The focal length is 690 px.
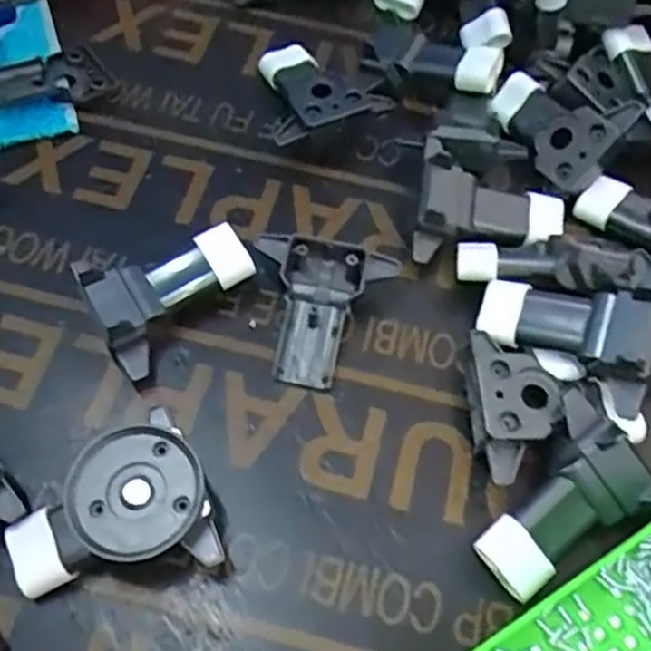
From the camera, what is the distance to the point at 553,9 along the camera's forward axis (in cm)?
31.6

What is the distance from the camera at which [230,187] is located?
316mm

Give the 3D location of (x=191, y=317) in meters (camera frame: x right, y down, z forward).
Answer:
(-0.054, -0.003, 0.279)

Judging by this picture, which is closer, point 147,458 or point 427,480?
point 147,458

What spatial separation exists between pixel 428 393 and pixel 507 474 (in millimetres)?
47

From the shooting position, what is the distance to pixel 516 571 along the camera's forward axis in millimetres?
231

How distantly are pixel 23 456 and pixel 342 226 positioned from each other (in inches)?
6.32

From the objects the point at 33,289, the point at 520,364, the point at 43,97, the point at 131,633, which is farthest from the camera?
the point at 43,97

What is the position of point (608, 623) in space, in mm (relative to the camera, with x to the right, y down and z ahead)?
(92, 96, 224)

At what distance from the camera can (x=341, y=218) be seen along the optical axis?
1.027ft

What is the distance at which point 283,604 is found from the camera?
0.761 ft

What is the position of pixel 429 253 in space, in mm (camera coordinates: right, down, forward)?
(44, -31, 295)

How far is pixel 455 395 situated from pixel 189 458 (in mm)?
107

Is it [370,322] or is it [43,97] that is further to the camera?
[43,97]

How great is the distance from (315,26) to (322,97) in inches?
3.37

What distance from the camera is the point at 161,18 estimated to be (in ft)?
1.217

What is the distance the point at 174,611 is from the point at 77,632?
0.102 feet

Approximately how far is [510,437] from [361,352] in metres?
0.068

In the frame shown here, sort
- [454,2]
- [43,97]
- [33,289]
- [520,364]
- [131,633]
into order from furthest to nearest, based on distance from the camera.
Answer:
[454,2], [43,97], [33,289], [520,364], [131,633]

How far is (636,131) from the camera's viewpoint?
320 millimetres

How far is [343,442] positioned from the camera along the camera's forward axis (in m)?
0.261

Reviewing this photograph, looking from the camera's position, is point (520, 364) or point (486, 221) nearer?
point (520, 364)

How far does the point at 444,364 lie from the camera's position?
0.916 ft
